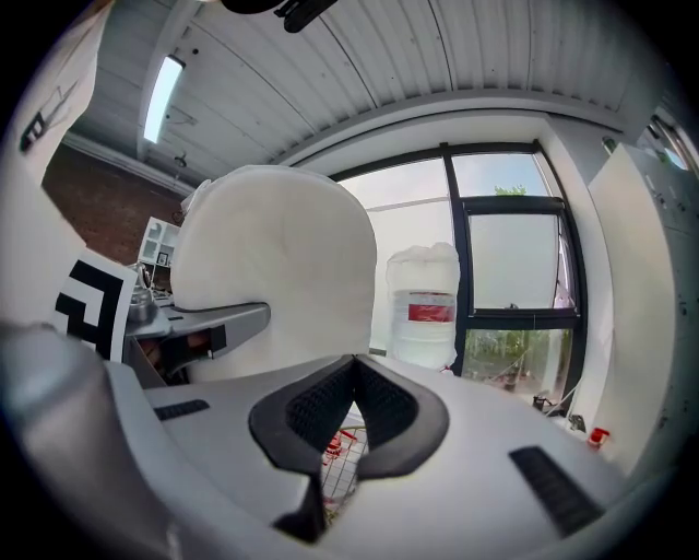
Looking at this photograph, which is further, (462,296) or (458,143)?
(458,143)

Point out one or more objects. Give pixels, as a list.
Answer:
- cushion [277, 278]

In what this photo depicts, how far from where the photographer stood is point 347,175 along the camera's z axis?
1690mm

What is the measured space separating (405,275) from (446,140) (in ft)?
4.823

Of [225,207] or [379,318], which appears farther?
[379,318]

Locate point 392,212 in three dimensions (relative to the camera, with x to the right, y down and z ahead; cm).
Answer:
(34.4, -56.0, 135.8)

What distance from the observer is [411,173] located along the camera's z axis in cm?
134.2

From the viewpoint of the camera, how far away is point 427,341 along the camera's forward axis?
0.487 m

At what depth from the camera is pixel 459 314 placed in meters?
0.903

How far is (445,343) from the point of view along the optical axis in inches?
19.01

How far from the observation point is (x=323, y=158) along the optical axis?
5.019ft

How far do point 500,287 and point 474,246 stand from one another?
329 mm

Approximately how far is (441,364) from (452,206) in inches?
42.16

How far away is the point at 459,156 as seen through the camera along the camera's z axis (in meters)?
1.112

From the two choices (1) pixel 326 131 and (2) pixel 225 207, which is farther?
(1) pixel 326 131

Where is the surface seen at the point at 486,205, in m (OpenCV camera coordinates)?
(0.954, -0.515, 0.932)

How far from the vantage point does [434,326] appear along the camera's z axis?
48.2 cm

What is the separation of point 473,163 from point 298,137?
1.859 metres
